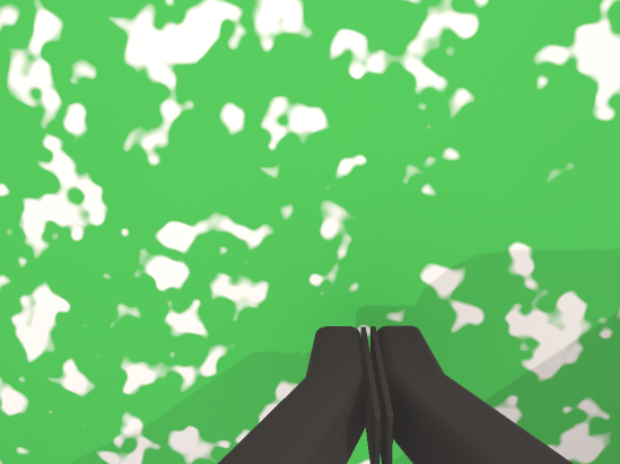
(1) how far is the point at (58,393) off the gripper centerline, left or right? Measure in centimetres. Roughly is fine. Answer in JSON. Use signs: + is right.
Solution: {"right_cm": -7}
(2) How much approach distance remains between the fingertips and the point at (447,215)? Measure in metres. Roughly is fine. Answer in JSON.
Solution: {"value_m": 0.01}
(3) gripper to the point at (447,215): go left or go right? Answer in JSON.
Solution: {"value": "right"}
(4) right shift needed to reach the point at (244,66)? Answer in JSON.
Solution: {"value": false}
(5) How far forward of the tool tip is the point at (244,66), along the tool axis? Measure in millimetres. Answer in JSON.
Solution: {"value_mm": 13}
